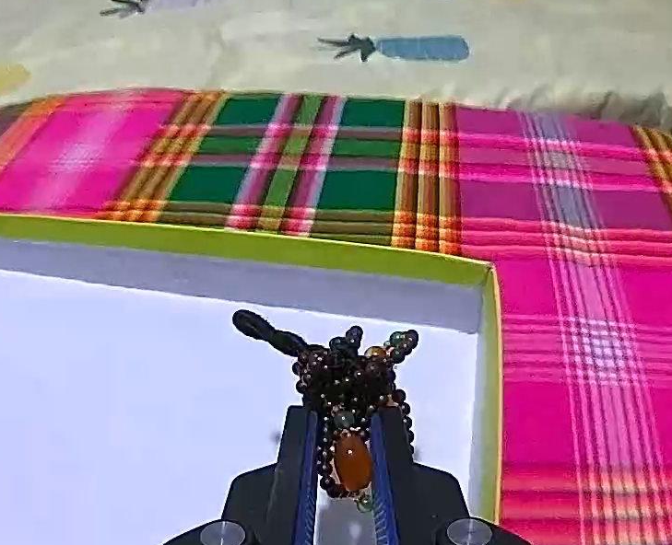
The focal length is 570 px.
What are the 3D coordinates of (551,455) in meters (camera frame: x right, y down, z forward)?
(0.070, 0.059, 0.168)

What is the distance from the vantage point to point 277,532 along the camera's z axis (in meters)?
0.079

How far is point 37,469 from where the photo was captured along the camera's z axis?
0.544 feet

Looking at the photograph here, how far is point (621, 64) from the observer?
22.40 inches

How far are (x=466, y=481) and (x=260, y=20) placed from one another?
658mm

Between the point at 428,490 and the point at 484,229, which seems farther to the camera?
the point at 484,229

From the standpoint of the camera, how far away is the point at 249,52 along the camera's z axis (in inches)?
23.11

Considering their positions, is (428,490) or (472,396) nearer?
(428,490)

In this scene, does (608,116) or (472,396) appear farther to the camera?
(608,116)

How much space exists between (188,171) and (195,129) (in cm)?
4.3

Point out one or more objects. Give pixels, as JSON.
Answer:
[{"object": "box", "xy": [486, 365]}]

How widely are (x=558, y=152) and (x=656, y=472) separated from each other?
0.617ft

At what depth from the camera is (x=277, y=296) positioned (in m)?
0.212

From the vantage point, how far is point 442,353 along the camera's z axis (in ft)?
0.648

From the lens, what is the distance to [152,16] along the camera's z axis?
0.730 metres

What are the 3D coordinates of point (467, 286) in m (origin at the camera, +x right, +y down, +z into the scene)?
(0.045, 0.005, 0.190)

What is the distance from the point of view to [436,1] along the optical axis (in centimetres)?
72.2

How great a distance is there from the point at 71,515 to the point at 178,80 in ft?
1.580
